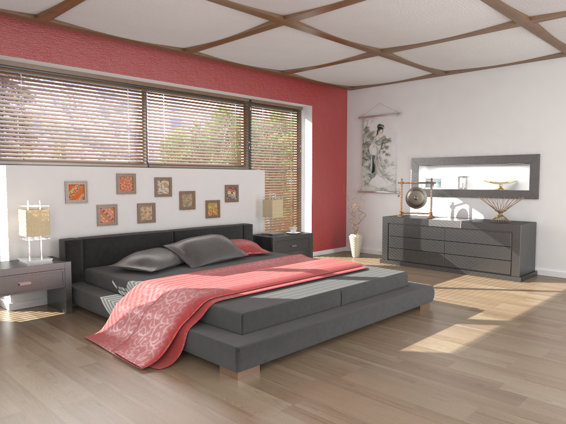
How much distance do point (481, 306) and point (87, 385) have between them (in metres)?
3.16

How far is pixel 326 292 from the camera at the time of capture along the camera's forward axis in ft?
11.1

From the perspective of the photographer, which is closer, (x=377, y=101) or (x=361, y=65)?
(x=361, y=65)

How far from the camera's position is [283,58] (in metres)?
5.01

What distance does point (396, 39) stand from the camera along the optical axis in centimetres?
439

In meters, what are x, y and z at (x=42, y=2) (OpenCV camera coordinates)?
(-1.74, -1.51, 3.54)

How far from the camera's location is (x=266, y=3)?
11.6 ft

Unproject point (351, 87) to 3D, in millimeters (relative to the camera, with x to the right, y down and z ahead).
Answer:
(960, -1754, 6896)

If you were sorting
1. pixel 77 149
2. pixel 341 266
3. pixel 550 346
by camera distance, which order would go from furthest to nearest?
1. pixel 77 149
2. pixel 341 266
3. pixel 550 346

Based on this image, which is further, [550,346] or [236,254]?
[236,254]

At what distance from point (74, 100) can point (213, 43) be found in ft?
4.65

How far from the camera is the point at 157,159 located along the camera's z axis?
5295 millimetres

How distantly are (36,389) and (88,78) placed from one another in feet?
10.4

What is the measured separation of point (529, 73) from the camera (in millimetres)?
5547

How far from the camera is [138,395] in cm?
246

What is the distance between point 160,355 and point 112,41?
10.5 ft

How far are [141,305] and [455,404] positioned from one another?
2.05m

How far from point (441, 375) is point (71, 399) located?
1.94 metres

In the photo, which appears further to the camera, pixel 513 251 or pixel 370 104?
pixel 370 104

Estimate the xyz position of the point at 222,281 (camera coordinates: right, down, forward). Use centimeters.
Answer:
(-43, 49, 348)

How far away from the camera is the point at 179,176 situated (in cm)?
517

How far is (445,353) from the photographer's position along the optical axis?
3049 millimetres

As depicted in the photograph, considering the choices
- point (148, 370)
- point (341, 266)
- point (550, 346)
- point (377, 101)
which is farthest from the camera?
point (377, 101)
